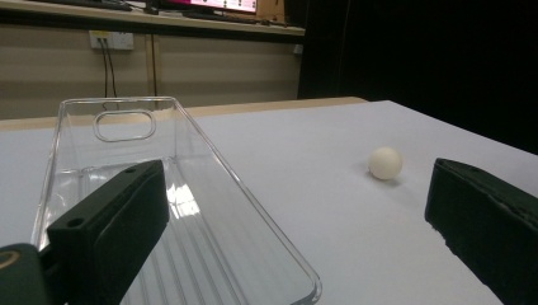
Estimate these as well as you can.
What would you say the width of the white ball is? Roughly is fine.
4 centimeters

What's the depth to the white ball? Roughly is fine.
32 centimeters

